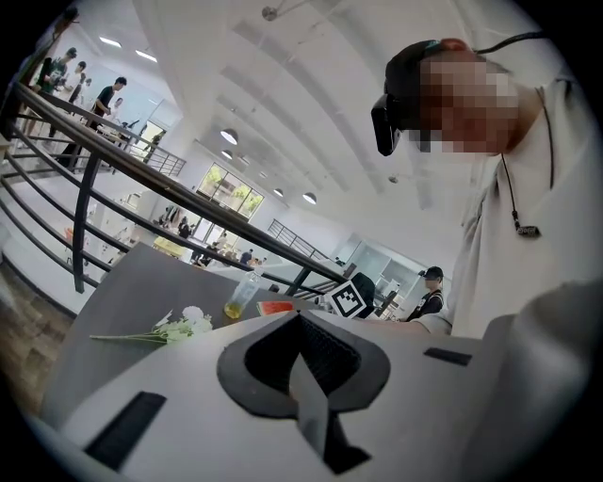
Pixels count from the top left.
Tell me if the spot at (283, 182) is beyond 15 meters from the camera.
No.
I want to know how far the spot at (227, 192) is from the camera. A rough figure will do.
6.7 meters.
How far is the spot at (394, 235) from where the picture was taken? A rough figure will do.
3.5 meters.
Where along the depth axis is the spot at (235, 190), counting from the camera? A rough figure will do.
6.9 meters.
